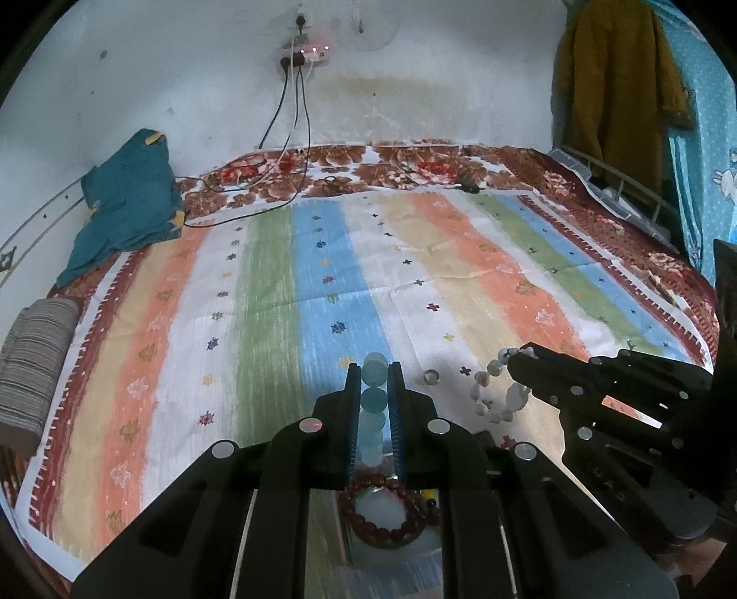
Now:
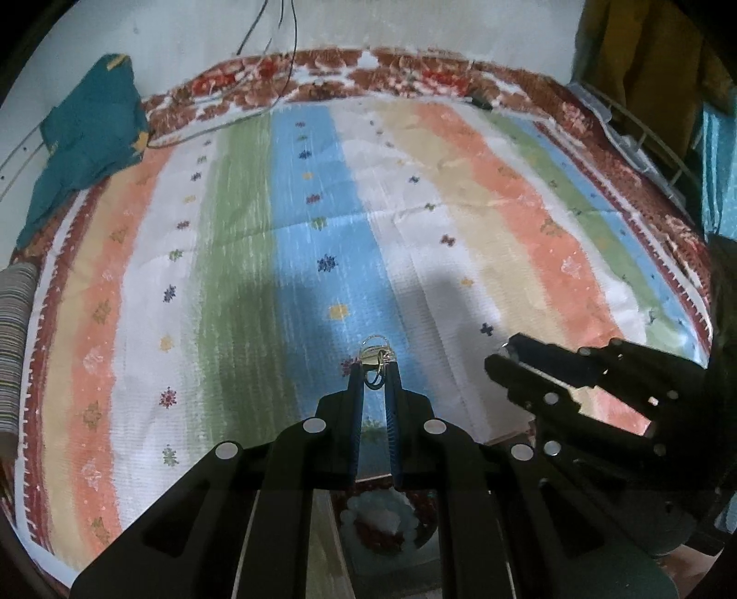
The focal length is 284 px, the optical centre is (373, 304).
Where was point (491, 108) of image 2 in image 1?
[478, 191]
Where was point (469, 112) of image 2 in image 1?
[458, 197]
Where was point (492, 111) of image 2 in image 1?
[479, 193]
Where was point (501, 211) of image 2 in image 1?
[480, 280]
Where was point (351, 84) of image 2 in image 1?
[357, 180]
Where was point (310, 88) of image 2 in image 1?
[323, 183]
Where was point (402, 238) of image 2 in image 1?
[396, 308]
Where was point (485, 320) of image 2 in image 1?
[464, 365]
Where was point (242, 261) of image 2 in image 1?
[272, 325]
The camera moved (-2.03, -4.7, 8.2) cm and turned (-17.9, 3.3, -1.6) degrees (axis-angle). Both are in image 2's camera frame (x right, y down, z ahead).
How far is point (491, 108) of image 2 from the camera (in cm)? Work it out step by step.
In image 1: (478, 191)
Lens distortion: too large to triangulate
Depth by eye ≈ 60.2 cm
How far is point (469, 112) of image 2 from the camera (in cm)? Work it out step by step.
In image 1: (458, 197)
Lens distortion: too large to triangulate
Depth by eye ≈ 55.9 cm
